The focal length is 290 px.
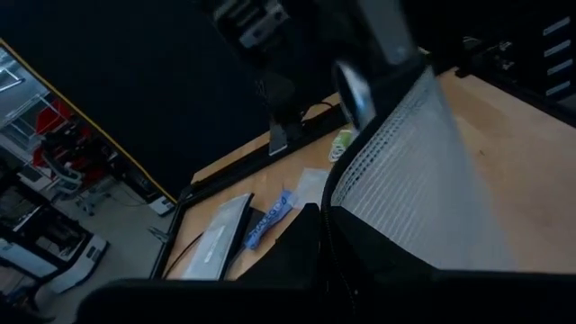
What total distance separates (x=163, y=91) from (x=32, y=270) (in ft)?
9.588

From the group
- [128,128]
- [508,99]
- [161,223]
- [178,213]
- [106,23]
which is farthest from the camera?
[161,223]

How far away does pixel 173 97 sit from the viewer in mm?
1342

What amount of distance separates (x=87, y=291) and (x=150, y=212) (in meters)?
0.952

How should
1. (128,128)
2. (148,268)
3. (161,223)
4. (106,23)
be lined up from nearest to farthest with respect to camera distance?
(106,23) → (128,128) → (148,268) → (161,223)

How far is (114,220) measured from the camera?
3860 millimetres

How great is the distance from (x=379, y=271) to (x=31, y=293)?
14.041 feet

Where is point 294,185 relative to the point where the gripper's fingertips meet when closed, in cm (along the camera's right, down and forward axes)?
(0.0, 2.4, 48.3)

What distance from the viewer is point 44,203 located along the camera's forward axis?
304.5 cm

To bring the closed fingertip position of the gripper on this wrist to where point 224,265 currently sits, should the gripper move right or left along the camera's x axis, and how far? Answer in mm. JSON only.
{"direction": "left", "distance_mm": 124}

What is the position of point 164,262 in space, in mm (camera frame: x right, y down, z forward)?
(-276, 215, 636)

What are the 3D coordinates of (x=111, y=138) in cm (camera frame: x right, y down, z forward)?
(-91.3, -13.5, 147.5)

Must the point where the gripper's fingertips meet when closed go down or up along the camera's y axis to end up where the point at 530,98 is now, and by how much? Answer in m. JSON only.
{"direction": "up", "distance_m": 0.117}

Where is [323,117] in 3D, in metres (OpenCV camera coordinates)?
(0.081, -0.114, 0.707)

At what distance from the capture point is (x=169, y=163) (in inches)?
60.99

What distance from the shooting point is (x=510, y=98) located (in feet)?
1.478

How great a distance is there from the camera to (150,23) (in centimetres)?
118.3

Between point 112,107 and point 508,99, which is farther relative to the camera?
point 112,107

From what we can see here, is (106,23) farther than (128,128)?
No

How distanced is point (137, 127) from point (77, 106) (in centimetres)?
27.9

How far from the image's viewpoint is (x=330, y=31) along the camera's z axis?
0.184 m

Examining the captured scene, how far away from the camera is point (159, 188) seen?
1.654 metres

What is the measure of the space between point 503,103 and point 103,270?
3.574 m

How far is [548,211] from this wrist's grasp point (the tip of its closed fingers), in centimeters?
33.2

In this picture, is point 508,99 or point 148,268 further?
point 148,268

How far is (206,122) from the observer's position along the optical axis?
140.1 cm

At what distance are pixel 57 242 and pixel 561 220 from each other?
13.032ft
